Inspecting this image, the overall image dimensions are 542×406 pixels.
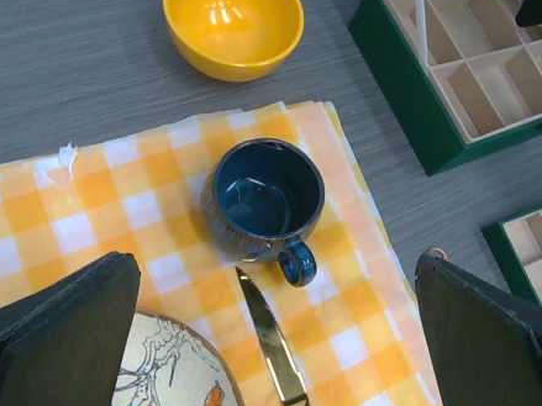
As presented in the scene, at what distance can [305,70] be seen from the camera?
0.445 metres

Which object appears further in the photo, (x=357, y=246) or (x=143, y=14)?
(x=143, y=14)

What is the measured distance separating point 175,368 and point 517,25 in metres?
0.450

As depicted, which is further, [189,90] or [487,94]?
[487,94]

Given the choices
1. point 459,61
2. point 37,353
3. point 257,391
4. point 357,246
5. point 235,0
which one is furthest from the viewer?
point 459,61

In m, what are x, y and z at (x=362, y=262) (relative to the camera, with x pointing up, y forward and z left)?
(-0.047, 0.384, -0.073)

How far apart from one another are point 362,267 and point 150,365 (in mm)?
174

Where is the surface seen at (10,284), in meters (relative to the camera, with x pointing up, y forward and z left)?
(-0.054, 0.324, 0.172)

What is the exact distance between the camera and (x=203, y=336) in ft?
1.110

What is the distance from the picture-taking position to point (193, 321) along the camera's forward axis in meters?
0.340

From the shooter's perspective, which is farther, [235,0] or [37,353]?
[235,0]

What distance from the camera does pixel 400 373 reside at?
359mm

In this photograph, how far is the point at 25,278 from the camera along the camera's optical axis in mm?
328

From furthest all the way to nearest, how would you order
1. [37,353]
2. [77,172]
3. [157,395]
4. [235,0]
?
[235,0] > [77,172] > [157,395] > [37,353]

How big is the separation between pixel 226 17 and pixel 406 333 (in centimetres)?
30.4

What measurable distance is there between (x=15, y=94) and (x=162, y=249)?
16.7 cm

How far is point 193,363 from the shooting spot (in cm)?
31.7

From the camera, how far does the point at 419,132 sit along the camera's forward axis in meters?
0.428

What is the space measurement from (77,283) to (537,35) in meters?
0.573

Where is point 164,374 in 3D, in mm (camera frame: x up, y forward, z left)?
(-111, 316, 69)

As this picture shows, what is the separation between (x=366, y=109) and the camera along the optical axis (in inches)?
17.54

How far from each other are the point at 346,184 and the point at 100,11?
25.7 cm

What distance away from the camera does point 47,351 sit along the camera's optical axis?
93 millimetres
